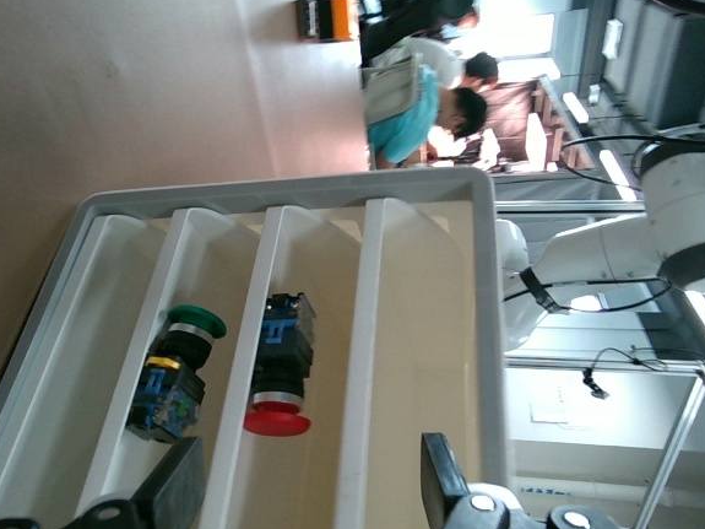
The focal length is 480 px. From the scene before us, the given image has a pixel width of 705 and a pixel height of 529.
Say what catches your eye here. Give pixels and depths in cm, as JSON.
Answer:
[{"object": "green-capped button", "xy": [175, 372], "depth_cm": 26.7}]

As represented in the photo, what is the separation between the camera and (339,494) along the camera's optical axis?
0.218m

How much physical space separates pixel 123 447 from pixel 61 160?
0.204m

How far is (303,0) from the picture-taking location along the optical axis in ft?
2.733

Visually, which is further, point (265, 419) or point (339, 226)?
point (339, 226)

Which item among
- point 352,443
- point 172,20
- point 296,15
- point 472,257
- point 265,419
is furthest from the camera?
point 296,15

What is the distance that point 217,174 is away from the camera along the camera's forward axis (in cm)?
55.0

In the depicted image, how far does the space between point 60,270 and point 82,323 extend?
39 millimetres

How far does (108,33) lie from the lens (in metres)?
0.374

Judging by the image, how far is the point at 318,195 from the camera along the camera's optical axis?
311 millimetres

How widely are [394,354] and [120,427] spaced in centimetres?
15.5

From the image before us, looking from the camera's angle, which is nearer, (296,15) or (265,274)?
(265,274)

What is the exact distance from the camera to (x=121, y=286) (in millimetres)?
337

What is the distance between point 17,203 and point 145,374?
14.1cm

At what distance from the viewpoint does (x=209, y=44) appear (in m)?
0.531

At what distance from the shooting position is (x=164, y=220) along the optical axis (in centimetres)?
34.1

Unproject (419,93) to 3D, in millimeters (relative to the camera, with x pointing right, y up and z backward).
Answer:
(318, 807, -2269)

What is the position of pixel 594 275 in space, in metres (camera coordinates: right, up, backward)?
(0.403, -0.019, -0.798)
